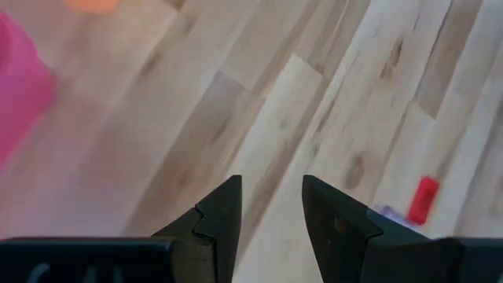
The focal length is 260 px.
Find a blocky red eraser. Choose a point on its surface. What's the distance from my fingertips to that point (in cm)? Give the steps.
Where the fingertips would meet: pixel (277, 188), depth ≈ 11.0 cm
Blocky red eraser: pixel (428, 187), depth ≈ 26.6 cm
Forward = object depth - fingertip depth = 26.6 - 11.0 = 15.6 cm
Right of the fingertips ≈ 17.5 cm
Down from the fingertips ≈ 2.7 cm
Total distance = √(forward² + right² + down²) = √(15.6² + 17.5² + 2.7²) = 23.6 cm
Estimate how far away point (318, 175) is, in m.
0.219
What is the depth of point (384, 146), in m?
0.245
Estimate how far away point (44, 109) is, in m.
0.151
